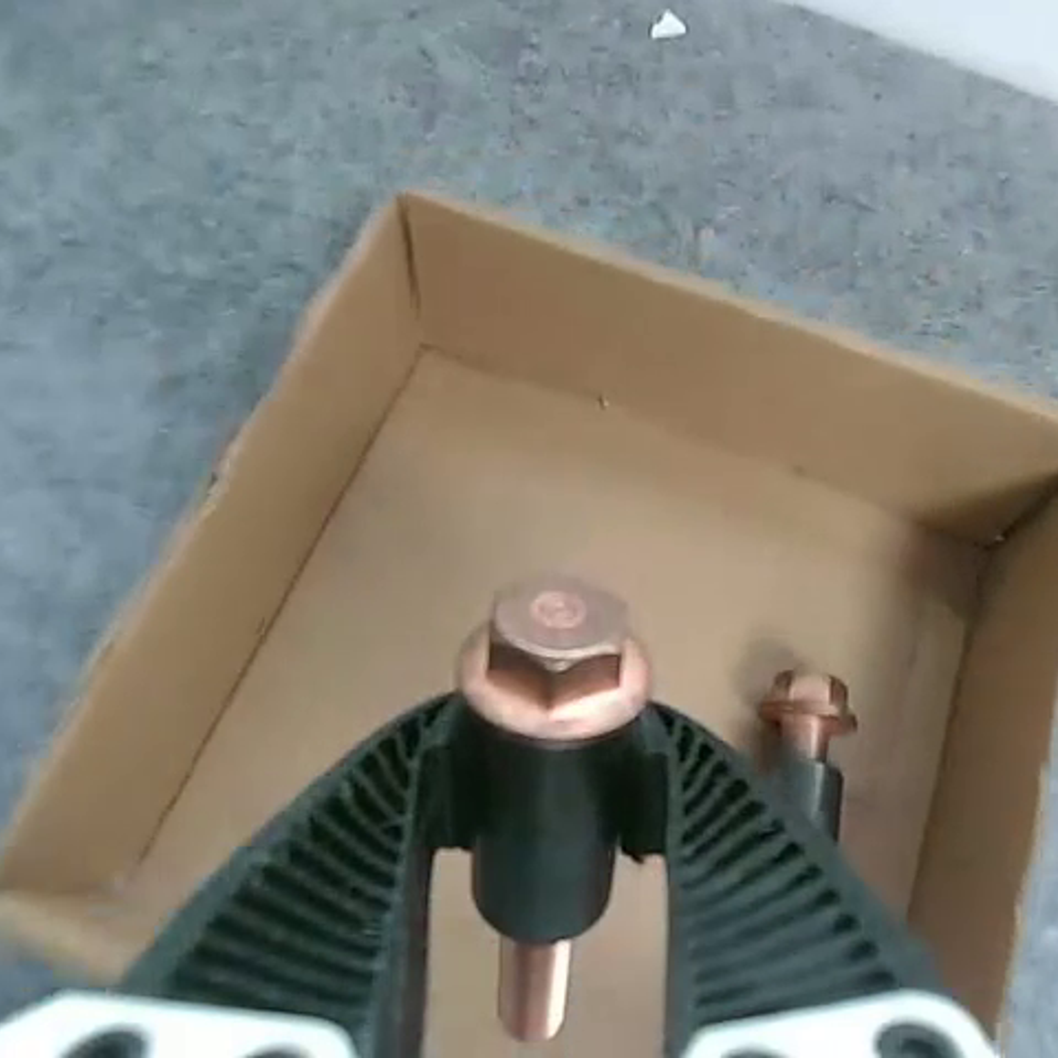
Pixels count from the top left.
If I add a logo on one half, which half makes it overlap the copper bolt located at [810, 710], right or left? right
After flipping this image so top swaps with bottom, is the copper bolt located at [810, 710] on the right or left? right
